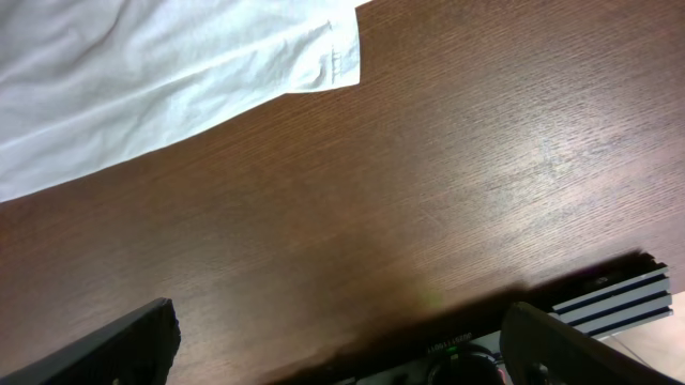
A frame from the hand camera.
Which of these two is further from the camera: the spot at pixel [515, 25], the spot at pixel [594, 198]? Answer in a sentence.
As for the spot at pixel [515, 25] and the spot at pixel [594, 198], the farther away is the spot at pixel [594, 198].
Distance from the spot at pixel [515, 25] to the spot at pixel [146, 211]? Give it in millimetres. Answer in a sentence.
The spot at pixel [146, 211] and the spot at pixel [515, 25] are 325 millimeters apart.
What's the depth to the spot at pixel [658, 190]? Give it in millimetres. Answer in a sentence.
The spot at pixel [658, 190] appears at a camera distance of 296 millimeters.
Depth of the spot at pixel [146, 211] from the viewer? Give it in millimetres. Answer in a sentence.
The camera's distance to the spot at pixel [146, 211] comes out to 295 millimeters.
